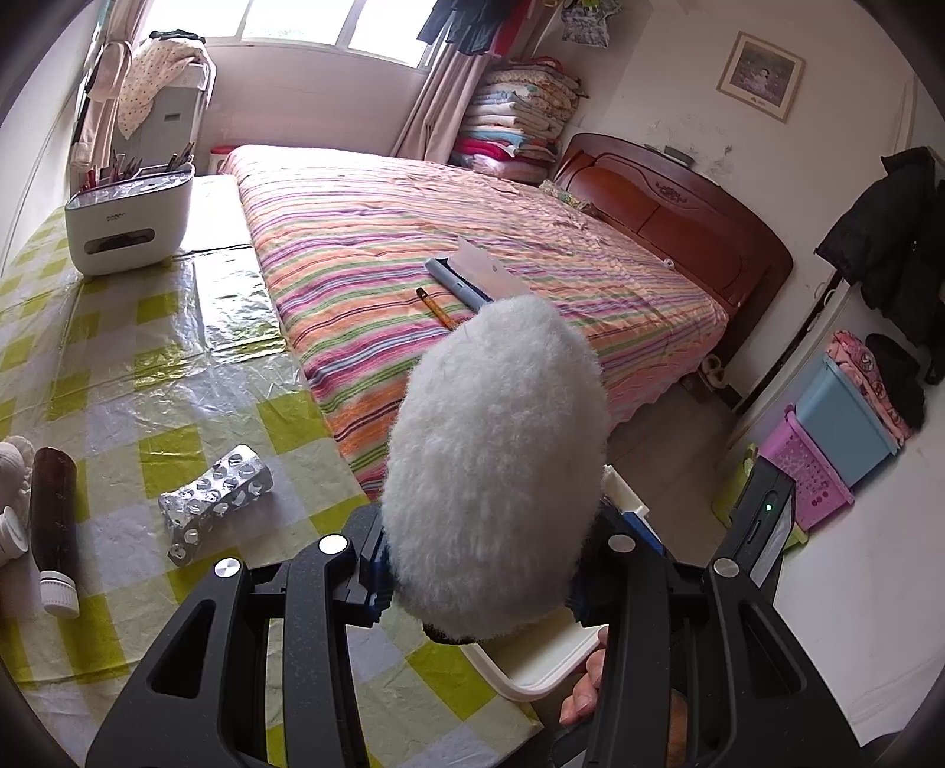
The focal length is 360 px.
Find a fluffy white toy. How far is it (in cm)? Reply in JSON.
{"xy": [490, 497], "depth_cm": 7.2}
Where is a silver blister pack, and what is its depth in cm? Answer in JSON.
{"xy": [241, 475], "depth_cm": 19.8}
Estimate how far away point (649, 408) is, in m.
1.439
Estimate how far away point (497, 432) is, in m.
0.075
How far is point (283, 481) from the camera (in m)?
0.229
